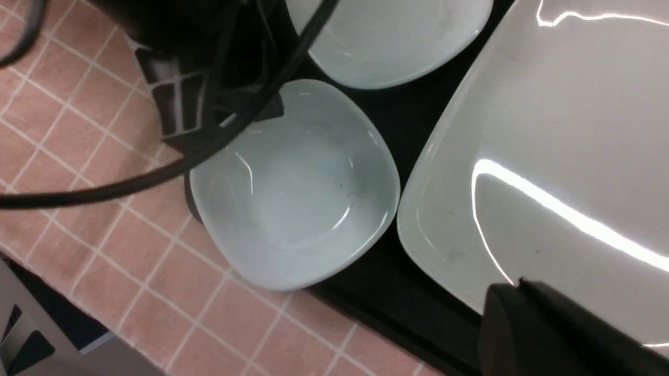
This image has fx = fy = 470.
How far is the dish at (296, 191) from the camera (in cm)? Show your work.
Real span: about 13.1 cm
Edges: (227, 259), (372, 124)
Span in pixels = sqrt((372 - 227)^2 + (259 - 124)^2) = 198 px
Distance = focal length * real span / span in pixels = 470 * 13.1 / 198 = 31.1 cm
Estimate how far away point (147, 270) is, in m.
0.344
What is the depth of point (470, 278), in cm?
30.5
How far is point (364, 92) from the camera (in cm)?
33.5
